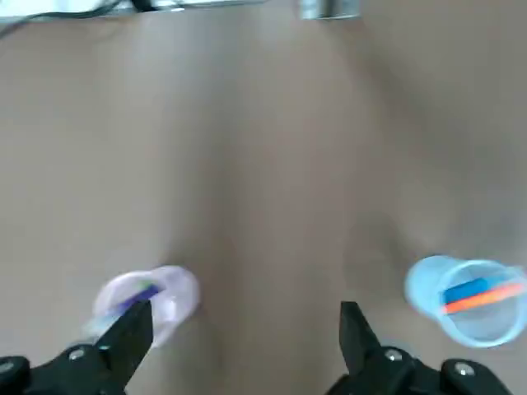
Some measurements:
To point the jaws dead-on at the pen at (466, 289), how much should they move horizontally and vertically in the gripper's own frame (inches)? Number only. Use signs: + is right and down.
(10.0, 3.4)
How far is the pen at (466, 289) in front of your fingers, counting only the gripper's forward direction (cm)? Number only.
23.1
